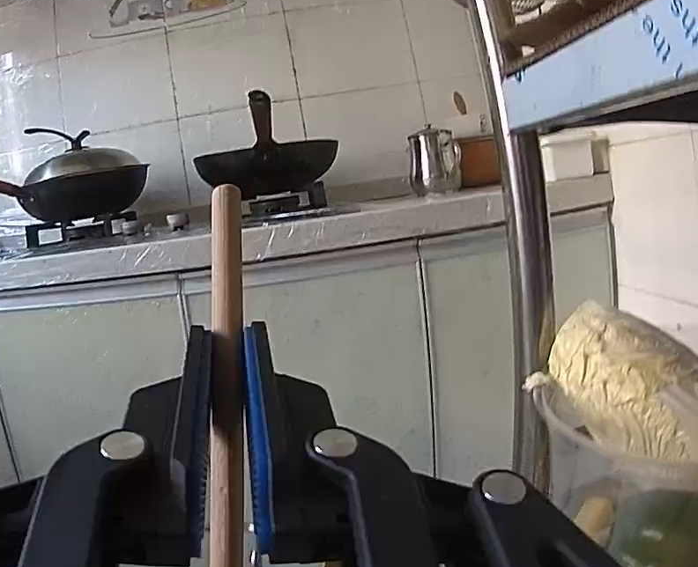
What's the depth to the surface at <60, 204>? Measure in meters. The camera is 1.024 m from the surface at <60, 204>.
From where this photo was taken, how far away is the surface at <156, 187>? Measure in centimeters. 135.1 cm or so.
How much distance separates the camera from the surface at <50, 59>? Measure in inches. Its depth is about 49.6 in.
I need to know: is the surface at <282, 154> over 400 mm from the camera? yes
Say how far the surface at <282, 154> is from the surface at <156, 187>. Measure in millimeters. Roughly 517 mm.
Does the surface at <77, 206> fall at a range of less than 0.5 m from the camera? no
